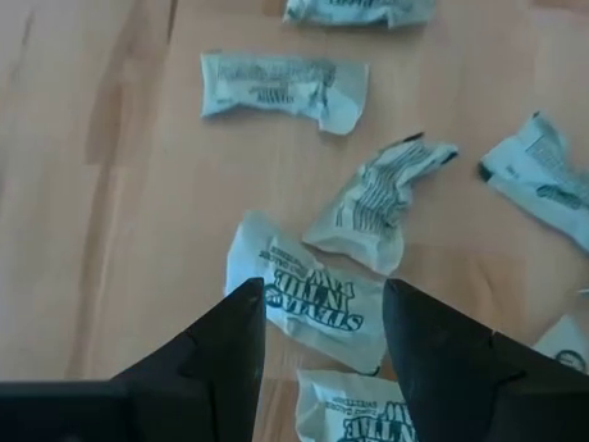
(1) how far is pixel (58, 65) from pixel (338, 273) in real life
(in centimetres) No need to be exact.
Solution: 13 centimetres.
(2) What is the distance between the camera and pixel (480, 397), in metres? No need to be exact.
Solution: 0.06 metres.
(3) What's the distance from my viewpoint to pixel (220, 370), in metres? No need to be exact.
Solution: 0.06 metres.
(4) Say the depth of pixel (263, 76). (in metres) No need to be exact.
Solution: 0.14 metres.
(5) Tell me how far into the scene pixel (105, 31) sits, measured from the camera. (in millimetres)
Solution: 154 millimetres.
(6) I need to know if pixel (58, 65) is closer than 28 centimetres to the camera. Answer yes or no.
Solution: Yes.
